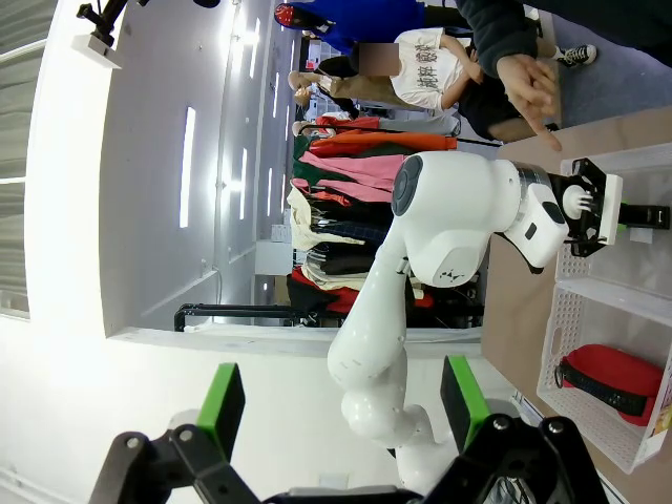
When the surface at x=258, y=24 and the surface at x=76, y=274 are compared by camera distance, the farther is the surface at x=258, y=24.
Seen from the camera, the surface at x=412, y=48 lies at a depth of 196 centimetres.
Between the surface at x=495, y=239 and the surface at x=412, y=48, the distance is 152 centimetres.
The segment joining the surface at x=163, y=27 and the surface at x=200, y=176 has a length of 139 centimetres.
